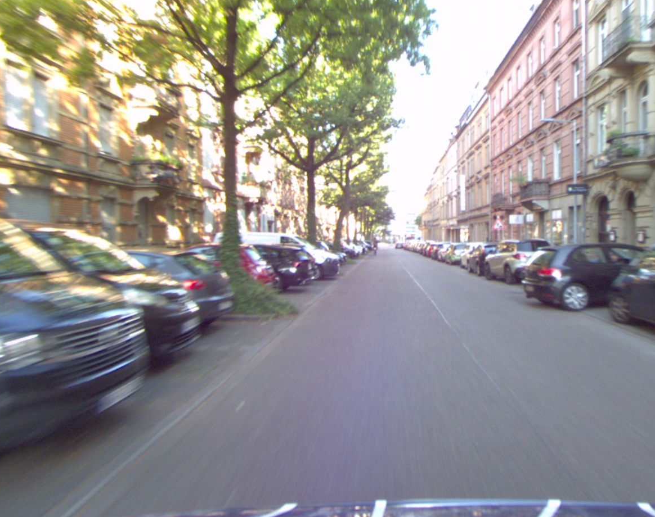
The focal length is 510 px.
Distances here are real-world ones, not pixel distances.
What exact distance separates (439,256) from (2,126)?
30.1 meters

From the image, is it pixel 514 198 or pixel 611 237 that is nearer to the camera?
pixel 611 237

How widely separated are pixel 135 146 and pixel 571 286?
18.4 meters

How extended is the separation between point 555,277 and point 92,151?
16.2 m

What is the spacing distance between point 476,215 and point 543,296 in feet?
138

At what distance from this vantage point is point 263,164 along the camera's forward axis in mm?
44007

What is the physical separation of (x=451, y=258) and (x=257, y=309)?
24068 millimetres

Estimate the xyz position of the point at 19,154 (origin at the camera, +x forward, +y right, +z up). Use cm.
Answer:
(1538, -849, 295)

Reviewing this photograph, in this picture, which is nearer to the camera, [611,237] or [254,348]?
[254,348]

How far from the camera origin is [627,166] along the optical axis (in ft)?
56.4

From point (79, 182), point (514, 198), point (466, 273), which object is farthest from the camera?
point (514, 198)

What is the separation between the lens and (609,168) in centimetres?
1967

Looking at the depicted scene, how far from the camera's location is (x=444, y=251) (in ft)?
120

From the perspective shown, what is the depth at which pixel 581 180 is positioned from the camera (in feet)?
77.6

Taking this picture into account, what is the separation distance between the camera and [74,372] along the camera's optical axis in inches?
148

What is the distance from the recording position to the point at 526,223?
33.6 metres

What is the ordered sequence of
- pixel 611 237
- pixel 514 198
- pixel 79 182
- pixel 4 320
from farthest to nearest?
pixel 514 198 > pixel 611 237 > pixel 79 182 > pixel 4 320

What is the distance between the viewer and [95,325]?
4284 mm

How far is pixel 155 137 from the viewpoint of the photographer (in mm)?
23966

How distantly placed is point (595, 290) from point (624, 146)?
33.2 ft

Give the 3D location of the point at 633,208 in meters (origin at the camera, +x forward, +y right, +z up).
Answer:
(19.39, 12.47, 2.04)

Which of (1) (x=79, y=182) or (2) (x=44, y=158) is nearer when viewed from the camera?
(2) (x=44, y=158)

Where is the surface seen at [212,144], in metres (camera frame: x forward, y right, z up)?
(31.01, -6.51, 6.78)
